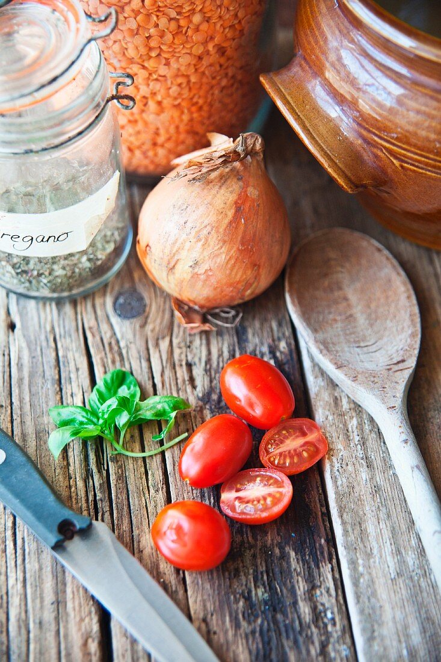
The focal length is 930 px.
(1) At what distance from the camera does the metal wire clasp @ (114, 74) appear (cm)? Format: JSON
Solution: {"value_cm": 42.7}
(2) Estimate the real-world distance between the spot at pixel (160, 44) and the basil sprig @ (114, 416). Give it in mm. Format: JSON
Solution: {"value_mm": 176}
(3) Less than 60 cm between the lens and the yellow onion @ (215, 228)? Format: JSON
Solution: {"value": true}
